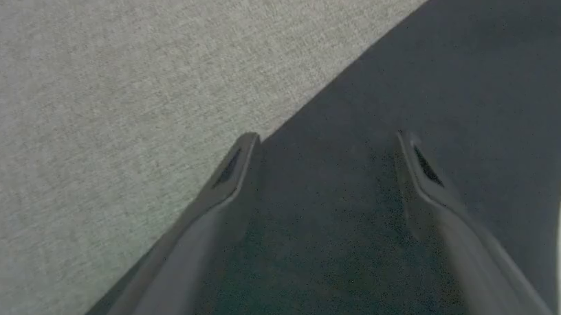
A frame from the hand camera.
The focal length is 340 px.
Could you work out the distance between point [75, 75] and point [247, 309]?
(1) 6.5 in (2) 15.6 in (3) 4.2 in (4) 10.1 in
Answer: 3
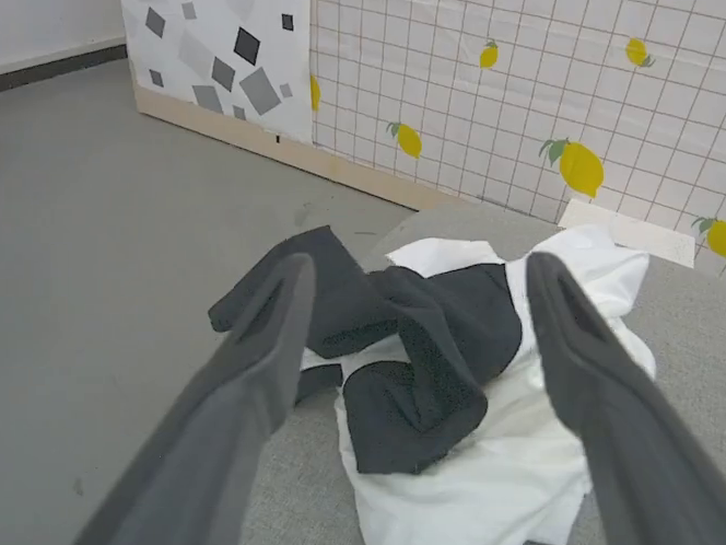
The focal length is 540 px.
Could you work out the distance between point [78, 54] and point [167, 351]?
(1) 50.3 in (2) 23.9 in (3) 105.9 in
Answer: 1
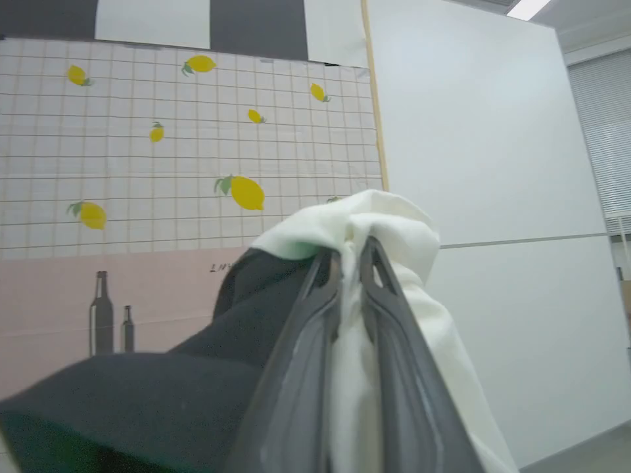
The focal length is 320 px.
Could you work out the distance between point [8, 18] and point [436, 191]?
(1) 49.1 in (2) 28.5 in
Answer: 1
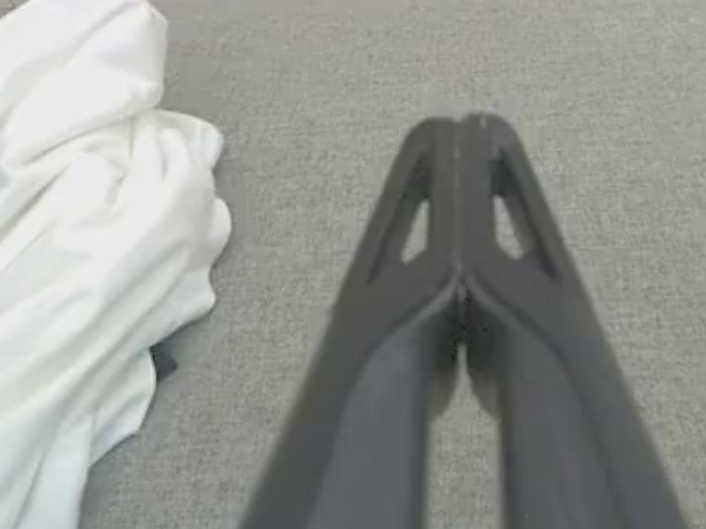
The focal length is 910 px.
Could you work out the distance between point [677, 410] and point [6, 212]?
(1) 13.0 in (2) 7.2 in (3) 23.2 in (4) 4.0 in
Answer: 2
